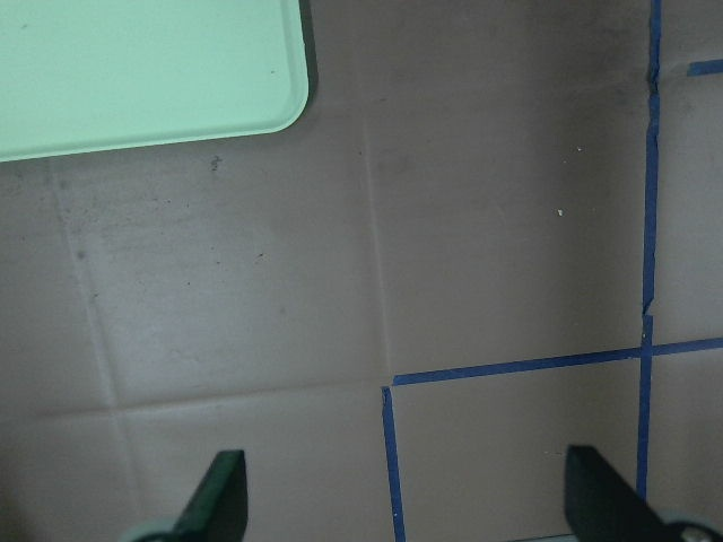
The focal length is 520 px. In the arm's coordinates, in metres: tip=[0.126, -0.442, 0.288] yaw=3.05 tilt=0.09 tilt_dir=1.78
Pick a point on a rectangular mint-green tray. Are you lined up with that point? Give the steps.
Rectangular mint-green tray: at (102, 73)
Going straight down, the gripper lands at: (371, 276)
Offset right in the picture ≈ -0.200 m
Offset up in the picture ≈ 0.165 m
Picture right, in the arm's axes = (cos(yaw), sin(yaw)) = (cos(3.05), sin(3.05)) = (-0.996, 0.091)
Picture up, in the arm's axes = (-sin(yaw), cos(yaw)) = (-0.091, -0.996)
Move = offset right * picture right + offset up * picture up = -0.200 * (-0.996, 0.091) + 0.165 * (-0.091, -0.996) = (0.184, -0.183) m
Goal = tip + move = (0.126, -0.442) + (0.184, -0.183) = (0.310, -0.625) m
Length of the move = sqrt(0.184^2 + (-0.183)^2) = 0.260 m
Lined up (within 0.02 m)? 0.260 >= 0.02, so no
